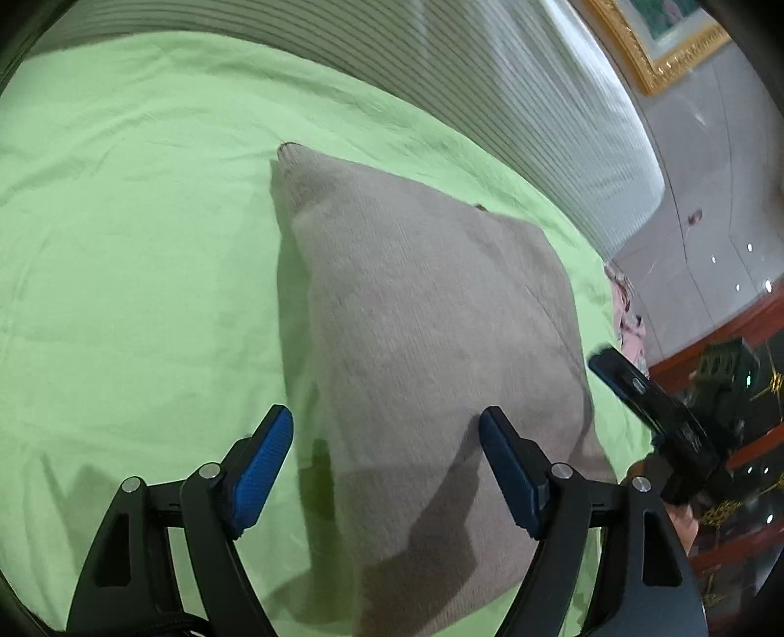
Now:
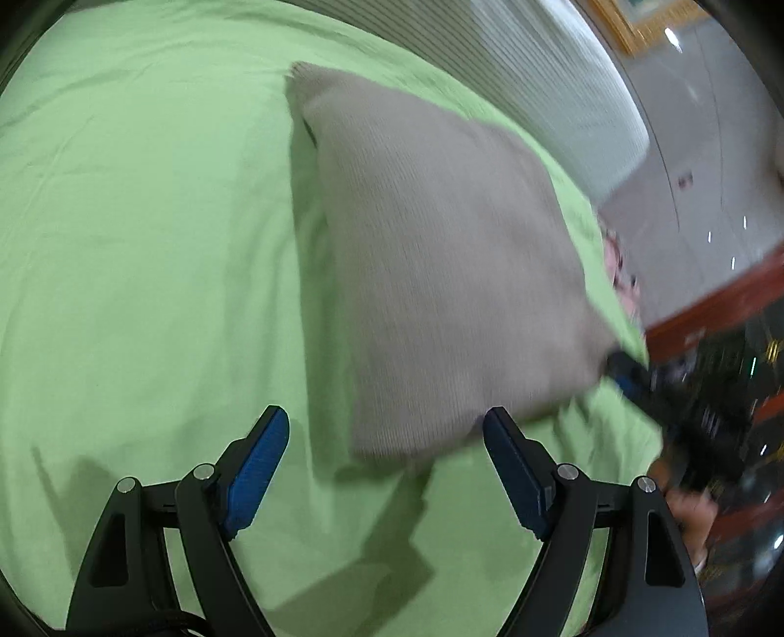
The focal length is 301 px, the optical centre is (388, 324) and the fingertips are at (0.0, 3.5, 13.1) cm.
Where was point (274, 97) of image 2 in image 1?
[258, 196]
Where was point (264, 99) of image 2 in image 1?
[246, 199]
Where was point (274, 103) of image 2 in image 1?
[258, 203]
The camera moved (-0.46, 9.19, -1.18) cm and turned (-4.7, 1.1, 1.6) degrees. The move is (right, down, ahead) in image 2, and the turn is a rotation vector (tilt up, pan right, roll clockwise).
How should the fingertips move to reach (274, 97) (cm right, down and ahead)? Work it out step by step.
In image 1: (258, 196)
Lens distortion: too large to triangulate
Depth: about 18.3 cm
Right of the camera: about -9.4 cm
Down from the camera: about -18.8 cm
From the fingertips = (right, down, depth) - fingertips = (-9.4, -18.8, 18.3) - (0.0, 3.5, 13.1) = (-9.4, -22.3, 5.2) cm
Would the fingertips close on that exact spot? no
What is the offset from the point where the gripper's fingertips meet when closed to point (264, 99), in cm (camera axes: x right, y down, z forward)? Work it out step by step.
In image 1: (246, 199)
Lens distortion: too large to triangulate
Depth: about 18.0 cm
Right of the camera: about -10.2 cm
Down from the camera: about -18.5 cm
From the fingertips = (right, down, depth) - fingertips = (-10.2, -18.5, 18.0) - (0.0, 3.5, 13.1) = (-10.2, -22.0, 4.9) cm
Would the fingertips close on that exact spot? no
